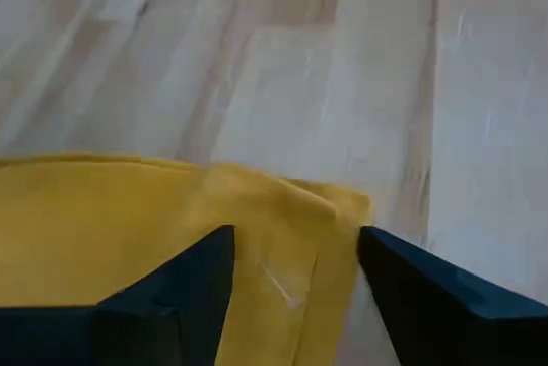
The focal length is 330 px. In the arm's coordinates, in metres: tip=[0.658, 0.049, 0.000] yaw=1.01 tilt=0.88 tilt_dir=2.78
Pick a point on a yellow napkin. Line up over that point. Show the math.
Yellow napkin: at (66, 224)
Where the gripper would land: (302, 240)
Error right in the image ≈ -0.094 m
Error up in the image ≈ 0.012 m
Image right, in the arm's axes = (cos(yaw), sin(yaw)) = (cos(1.01), sin(1.01)) = (0.532, 0.847)
Image up, in the arm's axes = (-sin(yaw), cos(yaw)) = (-0.847, 0.532)
Move = error right × image right + error up × image up = -0.094 × (0.532, 0.847) + 0.012 × (-0.847, 0.532) = (-0.060, -0.073) m
New position = tip + move = (0.658, 0.049) + (-0.060, -0.073) = (0.598, -0.024) m
Distance to move = √((-0.060)² + (-0.073)²) = 0.094 m
Lined up before the move (within 0.02 m)? 0.094 ≥ 0.02, so no
